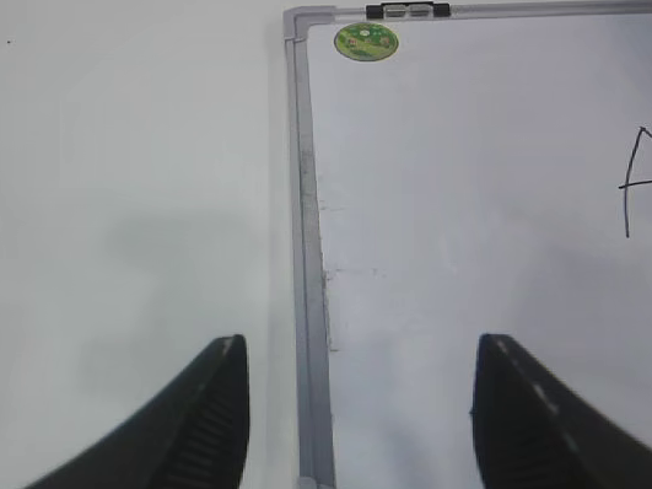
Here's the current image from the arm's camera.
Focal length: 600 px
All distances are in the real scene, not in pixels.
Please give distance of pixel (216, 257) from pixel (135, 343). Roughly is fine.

7 cm.

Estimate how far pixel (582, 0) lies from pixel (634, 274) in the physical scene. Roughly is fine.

30 cm.

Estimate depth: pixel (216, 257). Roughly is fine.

37 cm.

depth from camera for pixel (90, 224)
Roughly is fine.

39 cm.

